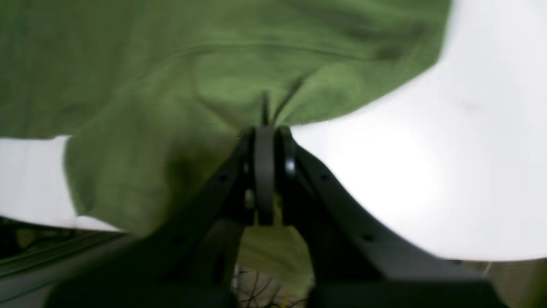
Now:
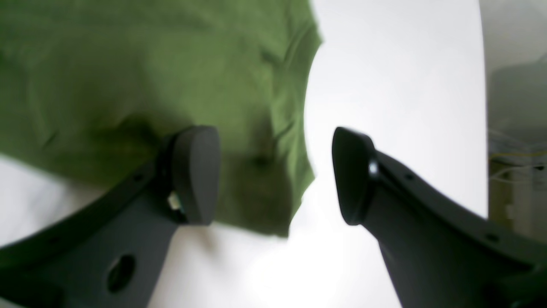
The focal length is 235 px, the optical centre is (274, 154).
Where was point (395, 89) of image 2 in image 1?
out of view
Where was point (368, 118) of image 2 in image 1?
out of view
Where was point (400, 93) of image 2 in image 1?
out of view
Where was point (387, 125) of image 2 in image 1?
out of view
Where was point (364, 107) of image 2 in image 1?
out of view
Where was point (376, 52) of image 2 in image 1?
out of view
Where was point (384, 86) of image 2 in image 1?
out of view
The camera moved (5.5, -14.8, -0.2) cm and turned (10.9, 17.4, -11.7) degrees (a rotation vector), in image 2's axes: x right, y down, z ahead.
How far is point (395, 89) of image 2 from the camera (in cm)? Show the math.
Same point in image 1: out of view, so can't triangulate
Depth by eye ≈ 25.9 cm
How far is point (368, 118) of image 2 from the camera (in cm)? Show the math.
Same point in image 1: out of view, so can't triangulate
Depth by eye ≈ 24.5 cm
